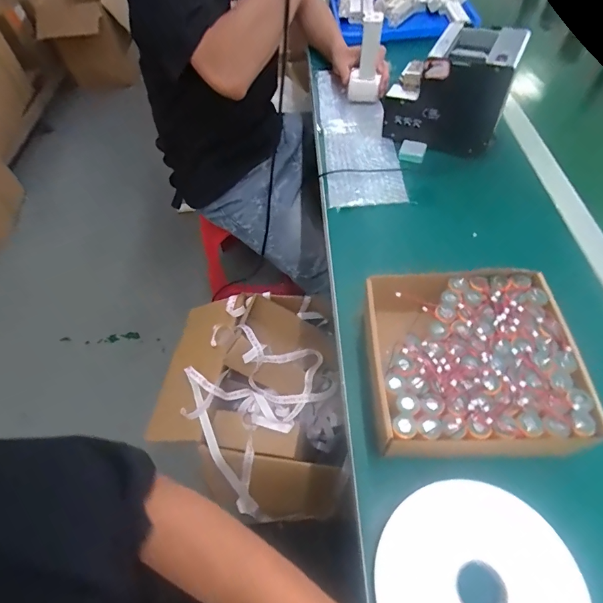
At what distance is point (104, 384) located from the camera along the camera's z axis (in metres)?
1.330

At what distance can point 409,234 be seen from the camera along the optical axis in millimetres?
591

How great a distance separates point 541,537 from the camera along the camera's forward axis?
0.329m

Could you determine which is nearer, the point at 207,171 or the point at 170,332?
the point at 207,171

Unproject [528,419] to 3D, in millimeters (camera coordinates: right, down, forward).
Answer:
(203, 105, 337)

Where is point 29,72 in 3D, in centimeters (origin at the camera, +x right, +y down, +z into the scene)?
(-137.4, -115.6, 191.9)

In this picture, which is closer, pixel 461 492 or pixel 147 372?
pixel 461 492

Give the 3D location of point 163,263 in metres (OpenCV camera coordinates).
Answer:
(-0.474, -0.130, 1.291)

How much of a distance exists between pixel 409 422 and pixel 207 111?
698 mm

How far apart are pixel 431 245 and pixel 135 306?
1091mm

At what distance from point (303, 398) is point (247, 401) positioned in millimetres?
116

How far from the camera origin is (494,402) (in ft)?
1.137

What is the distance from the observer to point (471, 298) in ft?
1.338

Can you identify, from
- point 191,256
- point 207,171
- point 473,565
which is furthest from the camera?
point 191,256

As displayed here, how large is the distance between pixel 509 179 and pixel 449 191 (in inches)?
3.70

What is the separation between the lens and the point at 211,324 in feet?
2.861

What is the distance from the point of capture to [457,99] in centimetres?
58.2

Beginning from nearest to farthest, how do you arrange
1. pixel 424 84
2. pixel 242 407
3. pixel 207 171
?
pixel 424 84, pixel 242 407, pixel 207 171

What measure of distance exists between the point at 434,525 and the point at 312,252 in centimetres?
71.7

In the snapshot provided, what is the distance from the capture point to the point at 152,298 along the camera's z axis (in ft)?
4.331

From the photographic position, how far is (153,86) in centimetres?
76.0

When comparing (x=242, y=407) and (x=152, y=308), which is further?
(x=152, y=308)

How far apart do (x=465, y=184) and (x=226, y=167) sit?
55.3cm
